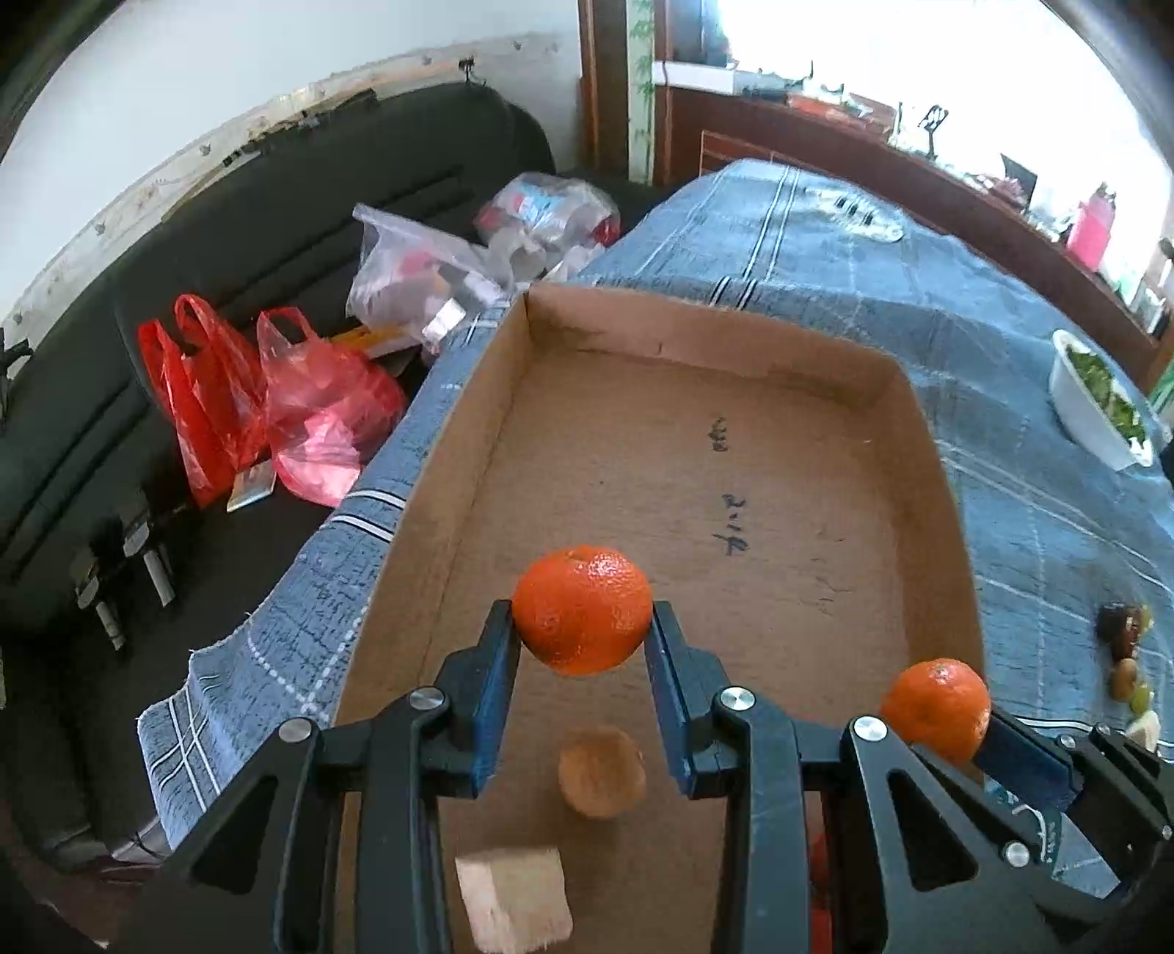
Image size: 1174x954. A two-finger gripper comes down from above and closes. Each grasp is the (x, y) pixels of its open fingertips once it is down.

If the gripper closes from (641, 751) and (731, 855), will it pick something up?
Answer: No

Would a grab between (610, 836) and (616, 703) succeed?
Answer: Yes

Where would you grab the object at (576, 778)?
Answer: [[542, 819], [655, 719]]

